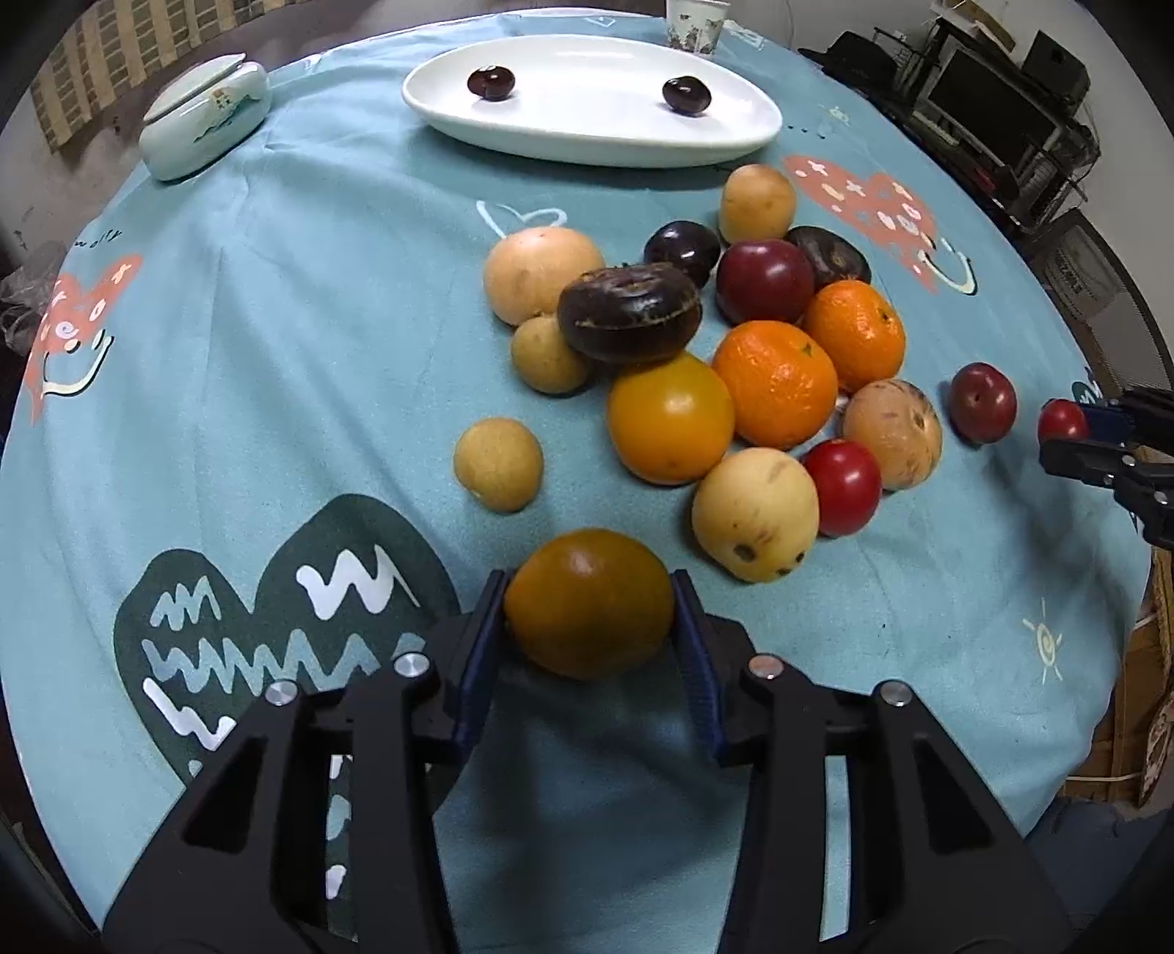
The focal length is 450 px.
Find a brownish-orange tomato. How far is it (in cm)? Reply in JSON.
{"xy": [589, 604], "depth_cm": 9.5}
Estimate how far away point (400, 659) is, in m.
0.076
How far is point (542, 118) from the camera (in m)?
0.223
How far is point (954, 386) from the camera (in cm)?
16.3
